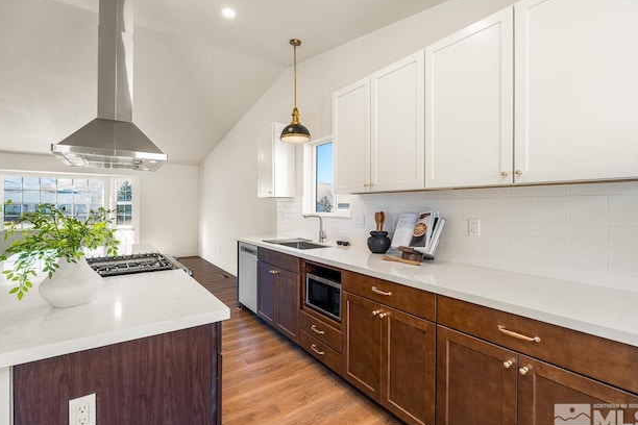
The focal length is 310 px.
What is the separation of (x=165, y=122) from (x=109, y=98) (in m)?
2.85

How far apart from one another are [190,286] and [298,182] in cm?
240

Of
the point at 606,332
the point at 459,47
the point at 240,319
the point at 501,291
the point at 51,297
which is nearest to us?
the point at 606,332

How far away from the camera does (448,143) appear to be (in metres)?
1.80

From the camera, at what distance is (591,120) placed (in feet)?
4.14

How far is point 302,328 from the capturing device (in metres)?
2.63

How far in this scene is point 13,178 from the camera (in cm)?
573

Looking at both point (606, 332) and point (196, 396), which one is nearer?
point (606, 332)

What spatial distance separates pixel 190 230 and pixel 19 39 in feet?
16.4

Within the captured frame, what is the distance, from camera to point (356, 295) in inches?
80.1

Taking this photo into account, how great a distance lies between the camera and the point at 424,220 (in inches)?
84.4

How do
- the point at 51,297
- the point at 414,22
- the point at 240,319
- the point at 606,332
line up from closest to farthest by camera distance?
the point at 606,332, the point at 51,297, the point at 414,22, the point at 240,319

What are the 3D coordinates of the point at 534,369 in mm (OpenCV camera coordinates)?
(828, 603, 1182)

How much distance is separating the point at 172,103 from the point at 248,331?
3579 mm

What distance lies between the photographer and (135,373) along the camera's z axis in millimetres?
1096

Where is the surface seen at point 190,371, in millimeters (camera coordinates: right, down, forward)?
(-495, 611, 1197)

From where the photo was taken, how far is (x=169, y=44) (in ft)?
11.8

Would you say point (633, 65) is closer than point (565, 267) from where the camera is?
Yes

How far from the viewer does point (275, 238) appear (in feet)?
12.6

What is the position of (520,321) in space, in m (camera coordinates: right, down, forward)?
(0.80, 0.43, 1.22)

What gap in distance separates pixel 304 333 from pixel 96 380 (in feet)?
5.75

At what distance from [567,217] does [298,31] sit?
2.75m

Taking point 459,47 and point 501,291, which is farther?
point 459,47
